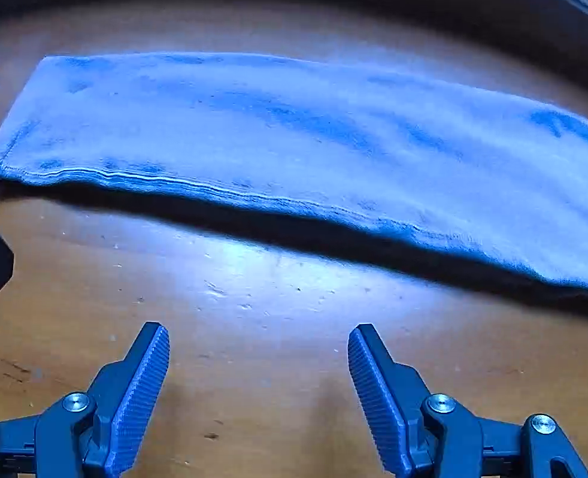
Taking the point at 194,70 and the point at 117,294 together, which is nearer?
the point at 117,294

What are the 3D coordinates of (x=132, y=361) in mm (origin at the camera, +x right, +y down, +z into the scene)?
(-43, 34, 89)

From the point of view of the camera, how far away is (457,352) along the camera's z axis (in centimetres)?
14.2

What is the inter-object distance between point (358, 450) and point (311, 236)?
0.091 m

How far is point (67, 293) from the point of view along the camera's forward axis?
0.134 metres

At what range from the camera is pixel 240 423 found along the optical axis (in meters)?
0.121

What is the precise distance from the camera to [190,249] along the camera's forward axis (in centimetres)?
15.2

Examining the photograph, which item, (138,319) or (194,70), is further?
(194,70)

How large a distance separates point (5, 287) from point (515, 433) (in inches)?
7.78

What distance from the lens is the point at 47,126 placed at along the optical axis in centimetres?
16.9

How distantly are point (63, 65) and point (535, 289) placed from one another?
31.5 cm

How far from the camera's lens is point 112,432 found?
0.211 ft

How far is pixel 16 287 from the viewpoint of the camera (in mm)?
131

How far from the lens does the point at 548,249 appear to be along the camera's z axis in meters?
0.163

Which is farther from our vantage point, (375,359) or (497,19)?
(497,19)

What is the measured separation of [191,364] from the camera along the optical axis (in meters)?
0.130

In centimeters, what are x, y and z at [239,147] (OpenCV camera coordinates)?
(-2.6, -4.4, 17.0)

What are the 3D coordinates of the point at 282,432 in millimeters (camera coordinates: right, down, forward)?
(-3, 71, 121)

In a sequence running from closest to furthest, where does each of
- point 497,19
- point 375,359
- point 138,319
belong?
point 375,359
point 138,319
point 497,19

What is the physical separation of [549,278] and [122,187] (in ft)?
0.686

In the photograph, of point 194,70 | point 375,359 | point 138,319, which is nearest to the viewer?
point 375,359

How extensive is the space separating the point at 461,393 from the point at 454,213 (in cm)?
8.3

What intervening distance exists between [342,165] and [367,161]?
14mm
